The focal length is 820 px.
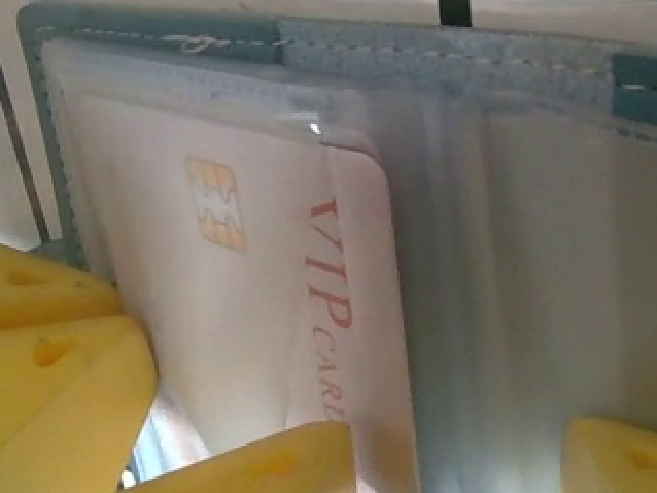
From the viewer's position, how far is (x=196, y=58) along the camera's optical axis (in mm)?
104

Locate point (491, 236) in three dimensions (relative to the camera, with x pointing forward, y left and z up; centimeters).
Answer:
(8.4, -1.7, 0.1)

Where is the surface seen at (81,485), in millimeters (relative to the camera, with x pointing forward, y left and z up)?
(115, 32, -31)

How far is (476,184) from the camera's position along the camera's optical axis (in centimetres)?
8.2

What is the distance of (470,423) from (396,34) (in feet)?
0.15

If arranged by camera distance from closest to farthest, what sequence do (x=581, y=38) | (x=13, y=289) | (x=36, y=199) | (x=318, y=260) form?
1. (x=581, y=38)
2. (x=318, y=260)
3. (x=13, y=289)
4. (x=36, y=199)

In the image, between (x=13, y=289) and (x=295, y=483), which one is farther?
(x=13, y=289)

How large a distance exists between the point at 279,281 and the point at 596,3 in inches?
1.92

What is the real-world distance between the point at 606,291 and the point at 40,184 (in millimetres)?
113

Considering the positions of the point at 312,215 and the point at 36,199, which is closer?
the point at 312,215

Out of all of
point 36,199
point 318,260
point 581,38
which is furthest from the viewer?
point 36,199

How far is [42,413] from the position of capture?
0.345 feet

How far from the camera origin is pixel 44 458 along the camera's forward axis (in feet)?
0.35

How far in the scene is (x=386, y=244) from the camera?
85mm

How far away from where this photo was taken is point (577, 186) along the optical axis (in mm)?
76

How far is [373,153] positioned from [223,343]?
0.04 meters

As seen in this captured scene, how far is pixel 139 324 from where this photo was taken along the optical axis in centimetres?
12.6

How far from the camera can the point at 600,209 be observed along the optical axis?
0.247 feet

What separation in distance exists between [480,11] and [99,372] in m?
0.07

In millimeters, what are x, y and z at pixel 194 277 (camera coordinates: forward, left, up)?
(111, 17, -4)

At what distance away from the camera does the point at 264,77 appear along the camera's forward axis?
0.09 metres

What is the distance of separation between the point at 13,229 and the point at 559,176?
0.13m
